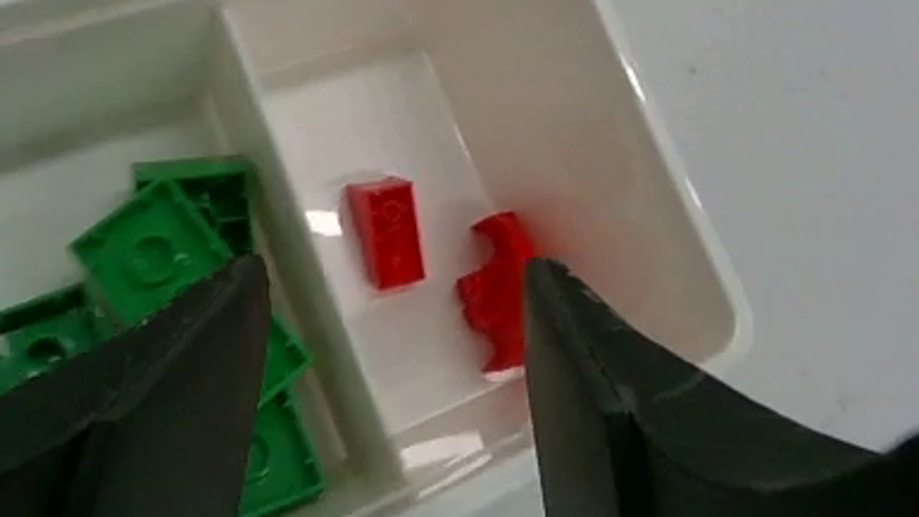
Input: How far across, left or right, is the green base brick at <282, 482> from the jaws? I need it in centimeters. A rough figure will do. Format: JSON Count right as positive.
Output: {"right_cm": -4}
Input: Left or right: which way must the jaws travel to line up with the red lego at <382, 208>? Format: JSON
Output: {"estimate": "left"}
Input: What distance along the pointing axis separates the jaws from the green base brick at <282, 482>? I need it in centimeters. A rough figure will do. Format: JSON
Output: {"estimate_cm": 1}
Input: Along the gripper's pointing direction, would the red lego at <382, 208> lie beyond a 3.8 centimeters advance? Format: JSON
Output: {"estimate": true}
